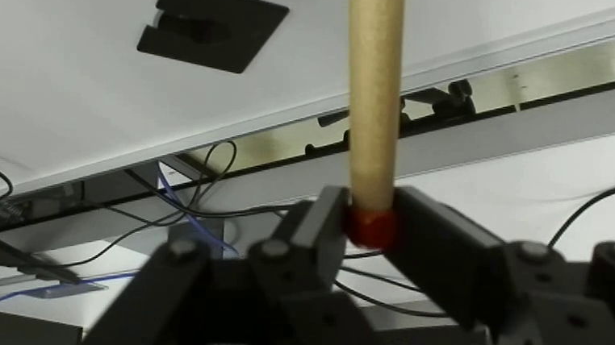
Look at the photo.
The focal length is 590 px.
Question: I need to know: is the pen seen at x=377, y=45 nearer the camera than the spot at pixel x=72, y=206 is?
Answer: yes

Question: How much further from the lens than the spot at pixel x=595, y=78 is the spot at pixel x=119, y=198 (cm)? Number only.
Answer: 17.8

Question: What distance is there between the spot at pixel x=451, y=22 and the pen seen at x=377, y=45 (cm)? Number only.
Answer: 26.5

